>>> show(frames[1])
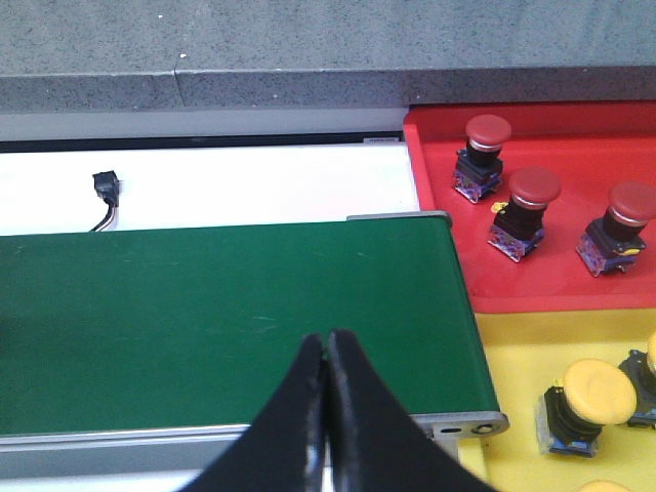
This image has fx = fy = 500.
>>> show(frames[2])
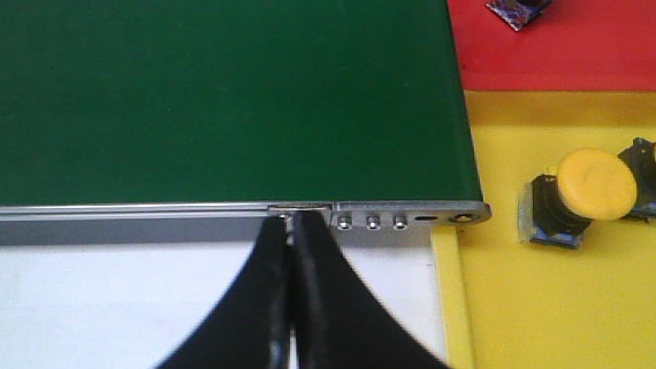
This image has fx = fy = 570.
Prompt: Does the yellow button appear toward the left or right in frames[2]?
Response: right

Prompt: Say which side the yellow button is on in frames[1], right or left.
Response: right

